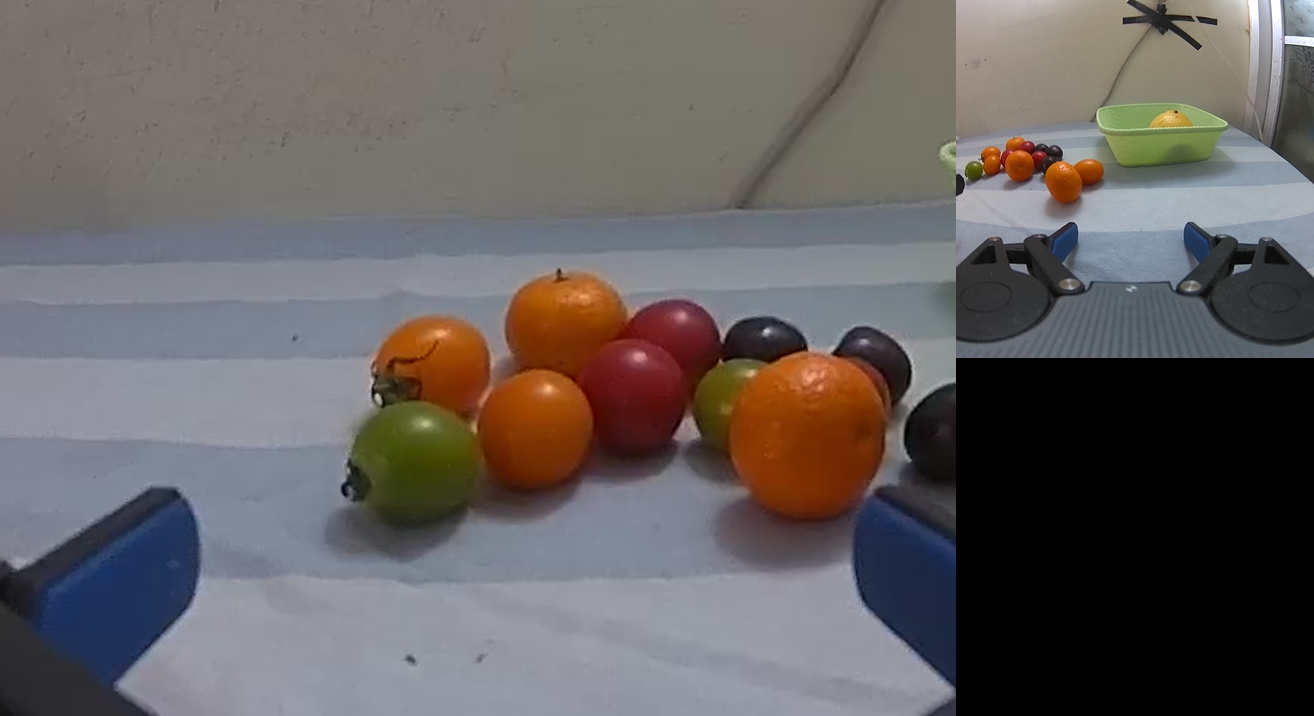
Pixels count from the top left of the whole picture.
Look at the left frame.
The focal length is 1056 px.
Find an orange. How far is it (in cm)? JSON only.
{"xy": [805, 435], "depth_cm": 23.1}
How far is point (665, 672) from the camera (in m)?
0.19
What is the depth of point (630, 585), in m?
0.22
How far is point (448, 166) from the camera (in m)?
0.52
